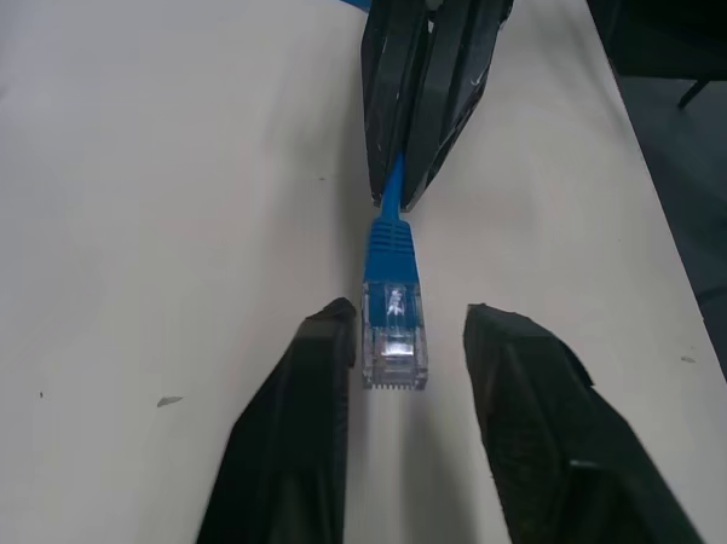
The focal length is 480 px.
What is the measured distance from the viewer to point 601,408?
0.06 metres

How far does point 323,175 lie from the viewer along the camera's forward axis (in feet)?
0.63

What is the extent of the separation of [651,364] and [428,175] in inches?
3.53

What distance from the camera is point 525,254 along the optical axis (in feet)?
0.55

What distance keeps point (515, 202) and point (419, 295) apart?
9.8 centimetres

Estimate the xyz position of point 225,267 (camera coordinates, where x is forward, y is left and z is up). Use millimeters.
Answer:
(162, 46, 1)

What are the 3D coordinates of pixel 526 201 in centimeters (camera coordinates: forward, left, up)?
(18.4, -6.3, 2.7)

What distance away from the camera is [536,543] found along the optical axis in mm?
64

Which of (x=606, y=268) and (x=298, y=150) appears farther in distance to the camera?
(x=298, y=150)

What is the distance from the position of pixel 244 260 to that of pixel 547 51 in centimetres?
20.3

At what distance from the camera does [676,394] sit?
0.438 ft

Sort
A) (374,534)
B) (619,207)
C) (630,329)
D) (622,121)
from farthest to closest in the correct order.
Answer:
(622,121), (619,207), (630,329), (374,534)

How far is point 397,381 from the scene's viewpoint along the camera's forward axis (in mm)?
95

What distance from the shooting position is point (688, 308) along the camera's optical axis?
0.502 ft

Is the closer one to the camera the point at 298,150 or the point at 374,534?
the point at 374,534

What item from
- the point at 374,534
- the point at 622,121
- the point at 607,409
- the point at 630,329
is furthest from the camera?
the point at 622,121

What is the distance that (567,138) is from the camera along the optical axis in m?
0.21

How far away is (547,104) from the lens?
0.741ft

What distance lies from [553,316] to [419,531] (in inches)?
3.05

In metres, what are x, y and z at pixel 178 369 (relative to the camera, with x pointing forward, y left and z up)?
(0.138, 0.053, -0.028)

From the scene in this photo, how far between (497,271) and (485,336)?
0.268ft

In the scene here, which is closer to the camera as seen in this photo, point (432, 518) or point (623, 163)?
point (432, 518)

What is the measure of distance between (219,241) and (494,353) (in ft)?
0.39
